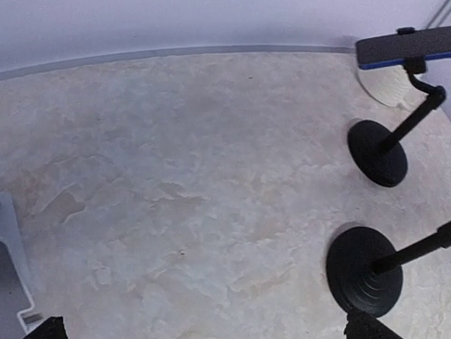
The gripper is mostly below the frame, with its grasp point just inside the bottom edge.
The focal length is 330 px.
**Question:** How far left or right should I steer the arm to line up with the phone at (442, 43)?
**Answer:** right by 10.8 inches

